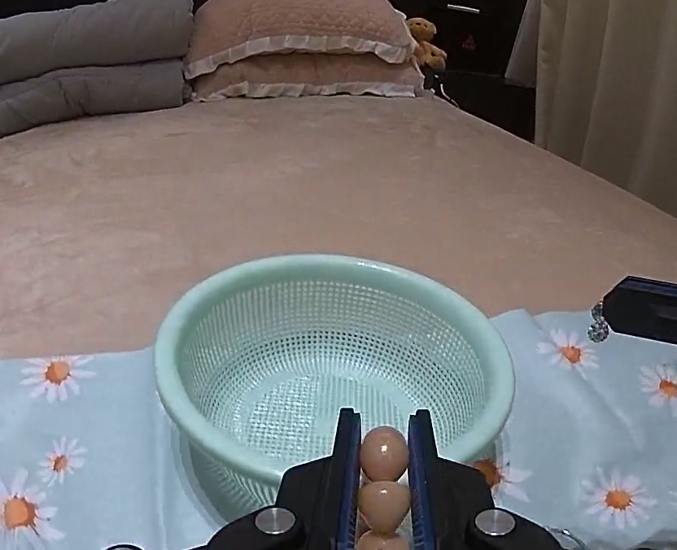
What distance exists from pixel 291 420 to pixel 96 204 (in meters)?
0.472

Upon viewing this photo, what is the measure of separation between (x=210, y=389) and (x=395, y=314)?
0.144m

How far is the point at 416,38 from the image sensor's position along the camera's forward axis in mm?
1692

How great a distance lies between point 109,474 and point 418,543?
0.856ft

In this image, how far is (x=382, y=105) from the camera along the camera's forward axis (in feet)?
4.098

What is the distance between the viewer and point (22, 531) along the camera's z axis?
0.224 meters

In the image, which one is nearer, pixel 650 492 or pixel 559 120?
pixel 650 492

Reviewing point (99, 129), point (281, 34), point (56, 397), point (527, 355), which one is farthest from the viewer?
point (281, 34)

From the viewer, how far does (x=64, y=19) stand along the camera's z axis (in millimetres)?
1035

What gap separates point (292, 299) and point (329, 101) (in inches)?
40.77

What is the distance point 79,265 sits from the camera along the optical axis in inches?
19.25

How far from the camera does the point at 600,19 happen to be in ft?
4.344

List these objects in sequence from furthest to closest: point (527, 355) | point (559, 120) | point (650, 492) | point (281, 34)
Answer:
1. point (559, 120)
2. point (281, 34)
3. point (527, 355)
4. point (650, 492)

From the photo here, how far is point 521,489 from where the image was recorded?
0.283m

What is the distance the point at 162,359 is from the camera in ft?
0.840

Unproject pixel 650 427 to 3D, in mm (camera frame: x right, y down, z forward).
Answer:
(238, 115, 318)

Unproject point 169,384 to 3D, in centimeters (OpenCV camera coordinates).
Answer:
(-8.6, 5.4, 24.1)

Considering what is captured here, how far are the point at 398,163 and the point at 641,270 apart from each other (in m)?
0.424

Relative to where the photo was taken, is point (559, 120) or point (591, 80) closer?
point (591, 80)

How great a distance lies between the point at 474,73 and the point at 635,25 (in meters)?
0.730

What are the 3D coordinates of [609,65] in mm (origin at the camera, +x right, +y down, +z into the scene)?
(837, -679, 1323)

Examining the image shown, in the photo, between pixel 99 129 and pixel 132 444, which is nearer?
pixel 132 444

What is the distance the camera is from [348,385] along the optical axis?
0.363 meters
